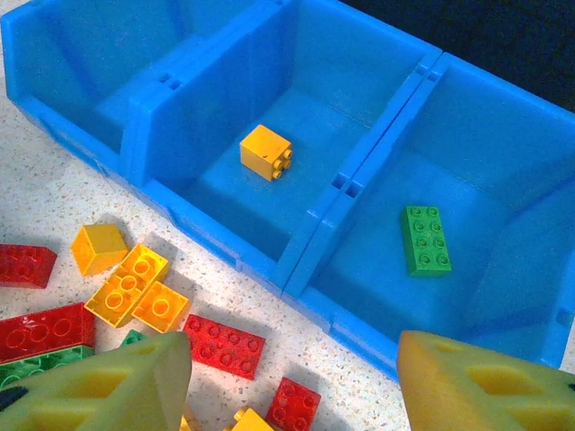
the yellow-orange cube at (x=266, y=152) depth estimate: 33.1 cm.
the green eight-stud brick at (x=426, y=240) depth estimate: 31.3 cm.
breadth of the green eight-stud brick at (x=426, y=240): 3.4 cm.
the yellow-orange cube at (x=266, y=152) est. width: 5.1 cm.
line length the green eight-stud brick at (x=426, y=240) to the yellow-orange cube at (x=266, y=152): 16.6 cm.
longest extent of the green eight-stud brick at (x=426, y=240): 6.6 cm.
